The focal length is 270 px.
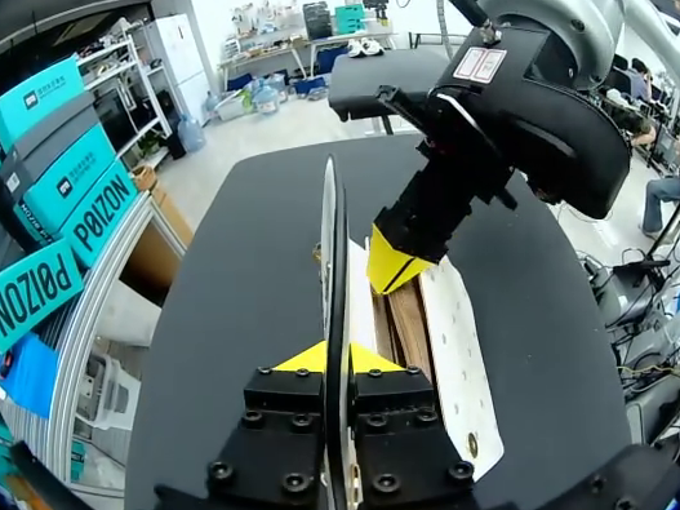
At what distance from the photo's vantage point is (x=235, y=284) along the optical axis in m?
0.413

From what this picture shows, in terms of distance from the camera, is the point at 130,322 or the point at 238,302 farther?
the point at 130,322

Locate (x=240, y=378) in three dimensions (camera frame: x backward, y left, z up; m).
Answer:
(-0.309, 0.127, -0.160)

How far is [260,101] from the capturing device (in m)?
3.161

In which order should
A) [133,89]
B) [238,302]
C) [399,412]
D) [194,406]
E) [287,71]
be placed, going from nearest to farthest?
[399,412]
[194,406]
[238,302]
[133,89]
[287,71]

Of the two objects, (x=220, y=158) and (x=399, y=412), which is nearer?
(x=399, y=412)

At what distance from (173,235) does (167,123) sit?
2951 mm

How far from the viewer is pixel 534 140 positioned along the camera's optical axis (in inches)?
3.41

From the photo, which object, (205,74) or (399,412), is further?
(205,74)

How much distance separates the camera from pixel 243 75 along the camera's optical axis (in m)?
3.529

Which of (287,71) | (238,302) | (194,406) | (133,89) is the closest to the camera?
(194,406)

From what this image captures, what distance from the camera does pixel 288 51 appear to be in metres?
3.319

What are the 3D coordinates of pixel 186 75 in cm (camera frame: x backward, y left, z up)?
(-289.6, 225.7, 261.9)

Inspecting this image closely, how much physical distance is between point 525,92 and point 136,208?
989 millimetres

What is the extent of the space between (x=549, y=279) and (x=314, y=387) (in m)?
0.402

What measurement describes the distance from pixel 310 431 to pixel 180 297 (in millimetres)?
435

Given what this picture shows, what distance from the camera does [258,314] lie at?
37.0 cm

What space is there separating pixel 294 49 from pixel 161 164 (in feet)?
8.613

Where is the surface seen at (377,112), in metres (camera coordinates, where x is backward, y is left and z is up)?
(-0.955, -0.146, 0.551)

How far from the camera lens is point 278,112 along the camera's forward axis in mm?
3235

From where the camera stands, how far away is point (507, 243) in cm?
37.9

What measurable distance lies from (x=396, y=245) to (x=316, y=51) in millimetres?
4473

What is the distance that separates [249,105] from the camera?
334.4 cm
